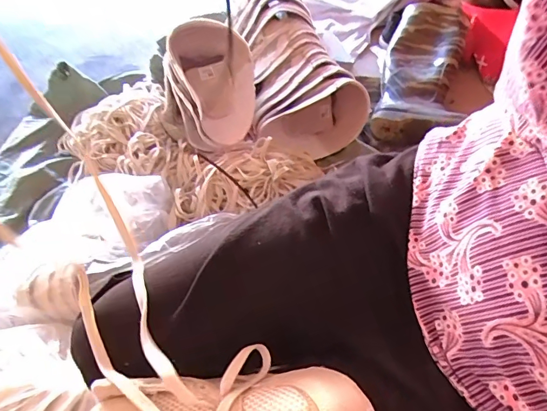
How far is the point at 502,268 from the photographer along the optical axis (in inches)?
9.67

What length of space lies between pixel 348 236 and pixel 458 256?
90 millimetres

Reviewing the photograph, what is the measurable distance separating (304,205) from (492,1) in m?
0.827

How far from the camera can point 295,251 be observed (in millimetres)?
341

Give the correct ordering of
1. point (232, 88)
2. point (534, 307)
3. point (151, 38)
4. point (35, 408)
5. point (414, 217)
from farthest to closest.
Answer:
point (151, 38), point (232, 88), point (35, 408), point (414, 217), point (534, 307)

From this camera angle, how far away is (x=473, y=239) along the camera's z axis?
26.7cm

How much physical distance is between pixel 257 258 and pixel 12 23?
0.960 metres

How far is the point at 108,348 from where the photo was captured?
1.061 ft

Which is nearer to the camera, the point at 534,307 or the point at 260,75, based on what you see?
the point at 534,307

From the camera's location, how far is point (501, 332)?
244mm

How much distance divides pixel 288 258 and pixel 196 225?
1.042 feet

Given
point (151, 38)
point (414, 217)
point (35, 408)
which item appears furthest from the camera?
point (151, 38)

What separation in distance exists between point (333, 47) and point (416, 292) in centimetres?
82.6

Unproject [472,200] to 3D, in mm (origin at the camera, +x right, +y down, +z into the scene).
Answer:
(129, -3, 275)

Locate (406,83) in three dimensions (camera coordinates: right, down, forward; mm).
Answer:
(275, -254, 882)

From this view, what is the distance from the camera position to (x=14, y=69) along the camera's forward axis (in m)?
0.362

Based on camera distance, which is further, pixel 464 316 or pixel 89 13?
pixel 89 13

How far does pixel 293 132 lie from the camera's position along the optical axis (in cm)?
81.5

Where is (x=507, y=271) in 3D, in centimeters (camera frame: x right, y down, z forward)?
(13.4, 3.8, 24.3)

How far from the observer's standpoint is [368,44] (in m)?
1.033

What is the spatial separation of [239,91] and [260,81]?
0.307 feet

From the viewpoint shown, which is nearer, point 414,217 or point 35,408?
point 414,217

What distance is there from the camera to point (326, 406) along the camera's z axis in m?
0.255
